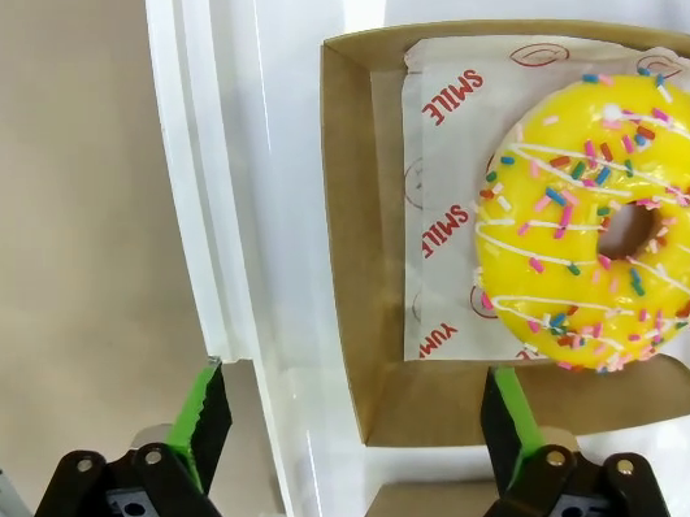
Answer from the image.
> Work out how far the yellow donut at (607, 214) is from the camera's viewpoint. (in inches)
roughly 4 inches
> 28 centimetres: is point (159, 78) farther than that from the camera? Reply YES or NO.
NO
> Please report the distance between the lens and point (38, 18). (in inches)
roughly 6 inches
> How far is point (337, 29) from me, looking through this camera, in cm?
roughly 13 centimetres
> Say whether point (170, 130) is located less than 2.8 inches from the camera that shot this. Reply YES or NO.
NO
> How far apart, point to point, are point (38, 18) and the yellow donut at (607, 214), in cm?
roughly 21 centimetres
